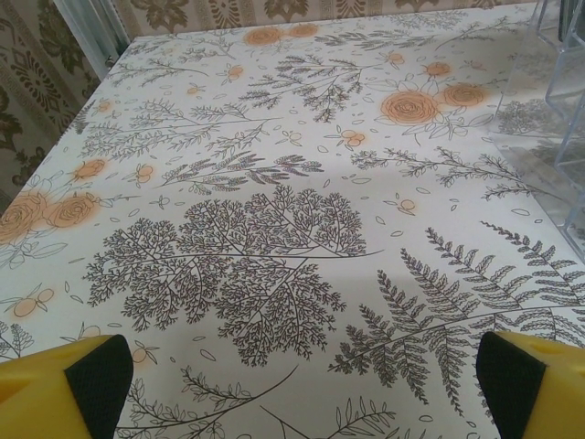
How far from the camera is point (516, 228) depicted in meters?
0.184

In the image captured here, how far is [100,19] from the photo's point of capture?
1.298ft

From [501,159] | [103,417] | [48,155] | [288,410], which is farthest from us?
[48,155]

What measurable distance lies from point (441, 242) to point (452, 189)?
39mm

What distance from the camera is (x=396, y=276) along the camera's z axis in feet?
0.576

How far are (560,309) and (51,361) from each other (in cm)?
18.8

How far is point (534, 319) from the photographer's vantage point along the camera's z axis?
15.5cm

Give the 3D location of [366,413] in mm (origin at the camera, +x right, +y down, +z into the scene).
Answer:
(28, 77, 140)

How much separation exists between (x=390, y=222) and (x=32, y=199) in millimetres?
240

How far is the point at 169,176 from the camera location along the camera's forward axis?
24.2 cm

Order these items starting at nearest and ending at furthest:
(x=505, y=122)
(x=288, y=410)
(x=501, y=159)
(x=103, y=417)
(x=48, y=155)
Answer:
(x=103, y=417) < (x=288, y=410) < (x=501, y=159) < (x=505, y=122) < (x=48, y=155)

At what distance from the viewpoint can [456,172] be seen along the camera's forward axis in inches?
8.38

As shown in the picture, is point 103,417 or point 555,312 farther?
point 555,312

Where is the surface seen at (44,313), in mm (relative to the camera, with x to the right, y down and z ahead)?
(-133, 49, 186)

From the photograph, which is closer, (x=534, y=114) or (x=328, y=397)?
(x=328, y=397)

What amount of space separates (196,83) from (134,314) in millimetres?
215

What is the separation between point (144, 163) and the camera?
25.3 centimetres

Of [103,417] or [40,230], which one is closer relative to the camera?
[103,417]

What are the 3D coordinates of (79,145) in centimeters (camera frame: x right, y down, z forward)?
(-16.9, -5.8, 27.7)

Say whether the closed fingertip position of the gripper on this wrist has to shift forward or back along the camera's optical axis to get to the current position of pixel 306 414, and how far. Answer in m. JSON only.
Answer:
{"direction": "forward", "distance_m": 0.049}

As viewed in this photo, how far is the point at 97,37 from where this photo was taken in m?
0.401

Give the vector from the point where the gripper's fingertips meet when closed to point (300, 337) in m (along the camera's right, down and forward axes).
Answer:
(0.000, 0.019, 0.069)

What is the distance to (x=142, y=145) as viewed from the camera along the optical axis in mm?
266

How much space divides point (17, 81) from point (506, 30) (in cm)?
44.3

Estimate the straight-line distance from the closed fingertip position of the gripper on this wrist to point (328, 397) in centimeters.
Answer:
6.6

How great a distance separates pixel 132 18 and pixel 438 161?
0.394 meters

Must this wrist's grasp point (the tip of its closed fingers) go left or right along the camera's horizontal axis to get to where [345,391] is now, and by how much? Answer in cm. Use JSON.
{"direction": "right", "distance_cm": 1.9}
